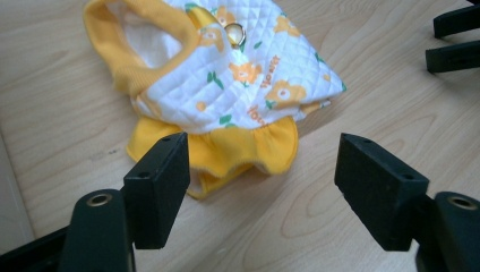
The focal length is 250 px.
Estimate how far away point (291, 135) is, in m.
0.171
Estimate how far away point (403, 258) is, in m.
0.147
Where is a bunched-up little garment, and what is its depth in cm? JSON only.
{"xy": [222, 90], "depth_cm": 16.4}
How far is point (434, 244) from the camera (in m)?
0.059
